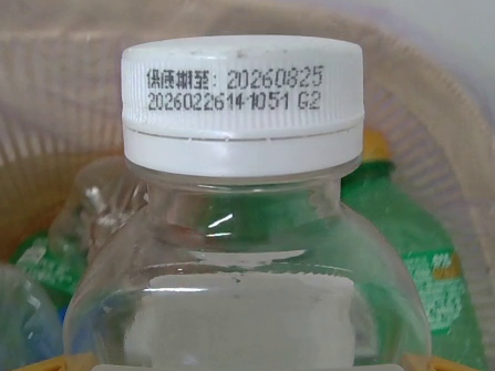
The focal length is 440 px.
**Question:** If this photo were rotated 180 degrees, which would then sit nearer the top edge, the white cap at pixel 237,106 or the green bottle at pixel 419,237?
**Answer:** the green bottle

**Question:** Suppose someone stood far beyond both objects, looking straight back toward the camera. Which would be farther from them, the white cap at pixel 237,106 or the green bottle at pixel 419,237?
**Answer:** the white cap

**Question:** If the image were rotated 180 degrees in its own plane, which side of the white cap at pixel 237,106 would the green bottle at pixel 419,237 be on, right or left?
**Answer:** left

**Question:** Which side border of the image, left or right, has more space between it and the green bottle at pixel 419,237?
**Answer:** left

**Question:** With equal real widths, which would appear wider in the image: the white cap at pixel 237,106 or the green bottle at pixel 419,237?
**Answer:** the white cap

